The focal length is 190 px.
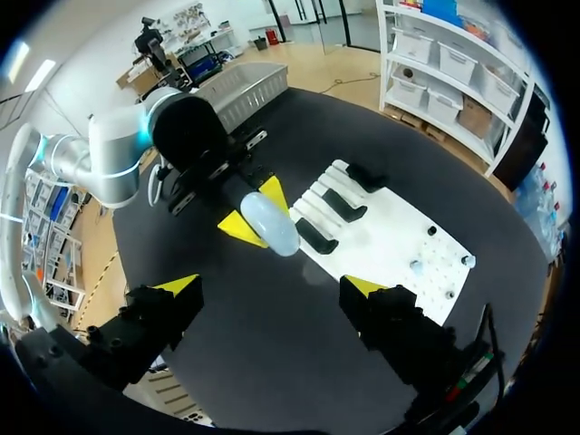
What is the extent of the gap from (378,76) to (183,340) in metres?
2.64

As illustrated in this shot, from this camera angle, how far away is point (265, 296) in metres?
0.25

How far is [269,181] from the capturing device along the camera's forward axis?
17.2cm

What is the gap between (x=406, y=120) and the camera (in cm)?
118.8

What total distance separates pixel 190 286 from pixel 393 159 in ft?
1.15

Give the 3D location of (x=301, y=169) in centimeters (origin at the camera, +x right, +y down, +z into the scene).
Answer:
(4.0, -7.5, 33.1)

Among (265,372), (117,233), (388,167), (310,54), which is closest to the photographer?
(265,372)

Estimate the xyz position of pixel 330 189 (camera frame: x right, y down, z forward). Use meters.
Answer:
(0.073, -0.031, 0.262)

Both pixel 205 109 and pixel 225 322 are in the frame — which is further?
pixel 225 322

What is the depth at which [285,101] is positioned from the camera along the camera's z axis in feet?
1.45

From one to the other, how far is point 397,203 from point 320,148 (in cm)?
17.3

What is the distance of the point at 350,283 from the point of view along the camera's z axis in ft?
0.30

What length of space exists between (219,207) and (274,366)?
0.23m

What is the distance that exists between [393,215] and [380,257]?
68 millimetres

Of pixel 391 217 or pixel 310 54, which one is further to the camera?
pixel 310 54

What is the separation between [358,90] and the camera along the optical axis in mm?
1553

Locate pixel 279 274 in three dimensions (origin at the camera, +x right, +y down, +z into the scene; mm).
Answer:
(2, 88, 261)

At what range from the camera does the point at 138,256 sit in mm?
351

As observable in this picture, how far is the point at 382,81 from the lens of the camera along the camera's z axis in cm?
109.1

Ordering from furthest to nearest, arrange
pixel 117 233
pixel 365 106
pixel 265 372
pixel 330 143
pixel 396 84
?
1. pixel 365 106
2. pixel 396 84
3. pixel 117 233
4. pixel 330 143
5. pixel 265 372

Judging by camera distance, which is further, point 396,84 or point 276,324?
point 396,84

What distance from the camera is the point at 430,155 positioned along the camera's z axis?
271mm

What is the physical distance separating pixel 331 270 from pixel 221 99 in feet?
2.03
